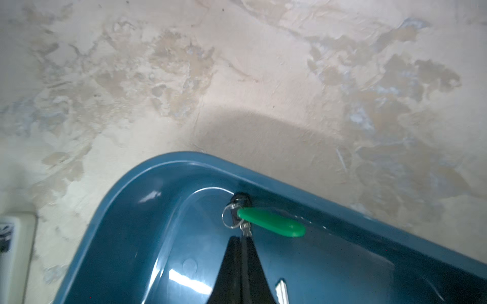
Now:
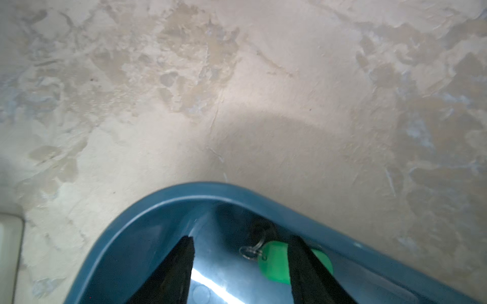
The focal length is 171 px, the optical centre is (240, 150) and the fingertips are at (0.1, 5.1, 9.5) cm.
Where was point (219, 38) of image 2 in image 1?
[198, 56]
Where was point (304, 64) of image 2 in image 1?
[267, 72]
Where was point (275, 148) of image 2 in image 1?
[247, 139]
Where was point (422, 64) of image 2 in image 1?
[359, 65]
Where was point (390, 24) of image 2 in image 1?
[332, 36]
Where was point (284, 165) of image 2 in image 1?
[255, 152]
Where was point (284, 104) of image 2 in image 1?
[253, 104]
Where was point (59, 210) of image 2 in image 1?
[67, 205]
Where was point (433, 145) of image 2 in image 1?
[373, 127]
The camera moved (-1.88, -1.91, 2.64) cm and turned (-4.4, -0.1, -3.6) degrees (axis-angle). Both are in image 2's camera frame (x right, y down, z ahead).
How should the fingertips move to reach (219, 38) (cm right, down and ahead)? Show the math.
Match in image 1: (198, 56)
Lens distortion: small
Without the rotation = (198, 56) rotated by (4.4, 0.1, 3.6) degrees = (203, 36)
Disparity in x = 203 - 219 = -16 px
Pixels from centre = 203 - 240 = -37 px
Depth = (focal length · move right - pixels from centre · move ahead) / disparity = (171 · (-1.88) - (-37) · 2.64) / (-16) = (-321.48 - (-97.68)) / (-16) = -223.8 / (-16) = 14.0 cm
Right of the camera ≈ -1.7 cm
Down from the camera ≈ -8.6 cm
From the fingertips = (right, down, depth) - fingertips = (-1.7, -8.6, 14.0) - (0.1, 5.1, 9.5) = (-1.8, -13.7, 4.5) cm
Between the fingers? no
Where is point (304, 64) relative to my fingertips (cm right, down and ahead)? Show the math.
Match in image 1: (267, 72)
Lens distortion: small
Without the rotation = (267, 72) rotated by (4.4, 0.1, 3.6) degrees = (274, 57)
Disparity in x = 274 - 304 = -30 px
Pixels from centre = 274 - 240 = 34 px
Depth = (focal length · move right - pixels from centre · move ahead) / disparity = (171 · (-1.88) - 34 · 2.64) / (-30) = (-321.48 - 89.76) / (-30) = -411.24 / (-30) = 13.7 cm
Right of the camera ≈ 5.1 cm
Down from the camera ≈ -6.4 cm
From the fingertips = (right, down, depth) - fingertips = (5.1, -6.4, 13.7) - (0.1, 5.1, 9.5) = (5.0, -11.5, 4.2) cm
Between the fingers? no
